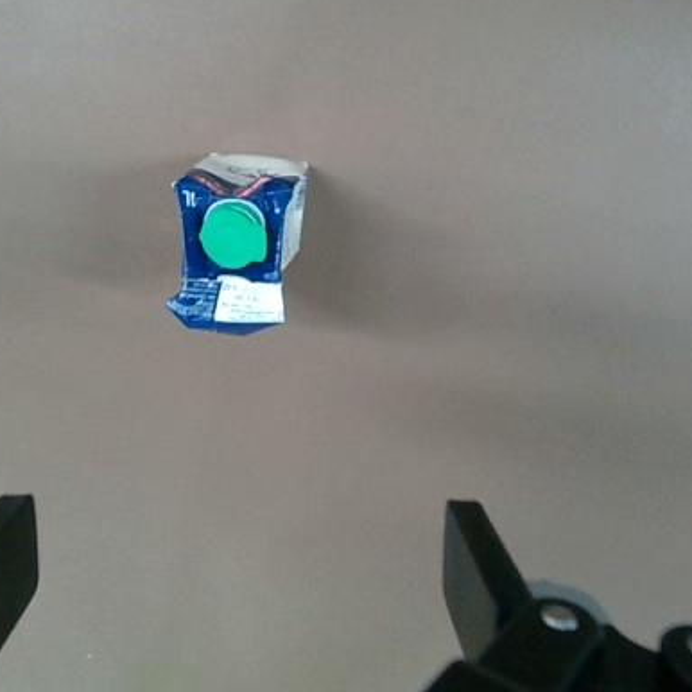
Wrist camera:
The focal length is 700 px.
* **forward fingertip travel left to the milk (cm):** 18.4
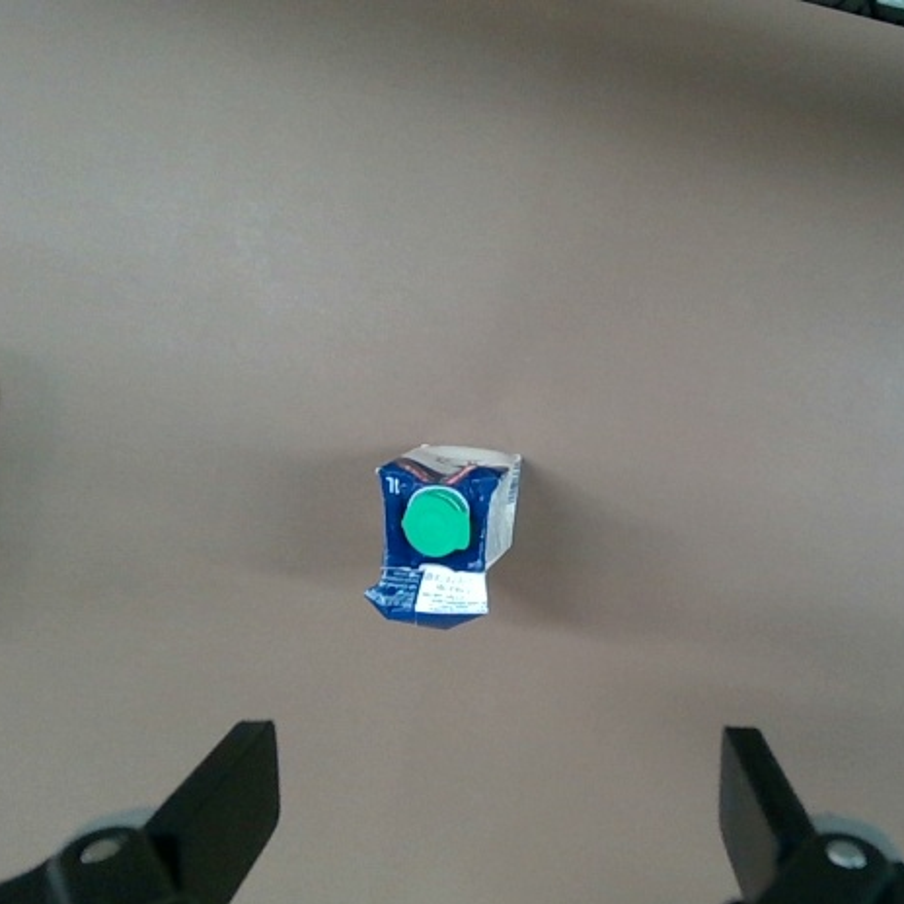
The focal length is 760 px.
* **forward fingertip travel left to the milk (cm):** 20.1
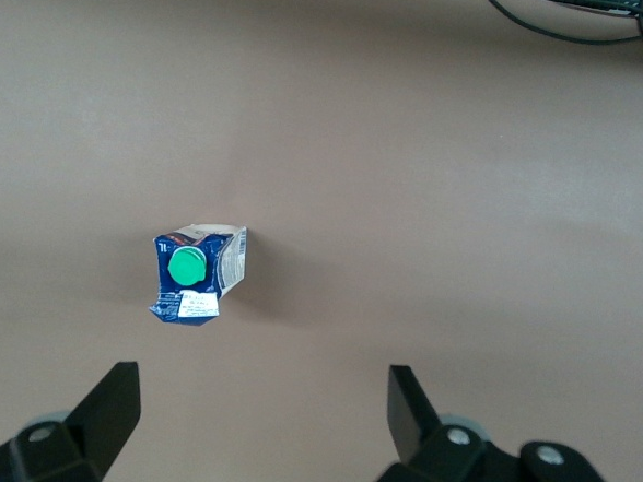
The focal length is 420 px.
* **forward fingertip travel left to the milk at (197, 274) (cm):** 20.2
